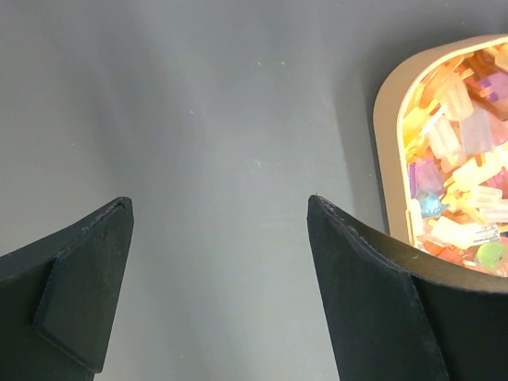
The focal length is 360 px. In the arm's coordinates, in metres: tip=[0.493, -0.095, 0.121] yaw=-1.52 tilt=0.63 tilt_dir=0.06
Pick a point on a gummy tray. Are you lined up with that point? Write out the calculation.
Gummy tray: at (440, 107)
Spot straight below the gripper: (221, 152)
Gap right in the image ≈ 0.129 m
Gap up in the image ≈ 0.033 m
Image right, in the arm's axes = (cos(yaw), sin(yaw)) = (cos(-1.52), sin(-1.52)) = (0.051, -0.999)
Image up, in the arm's axes = (-sin(yaw), cos(yaw)) = (0.999, 0.051)
Move = gap right × image right + gap up × image up = 0.129 × (0.051, -0.999) + 0.033 × (0.999, 0.051) = (0.040, -0.127) m
Target = tip + move = (0.493, -0.095) + (0.040, -0.127) = (0.533, -0.222) m
Distance to move = √(0.040² + (-0.127)²) = 0.133 m
Lined up (within 0.02 m)? 0.133 ≥ 0.02, so no
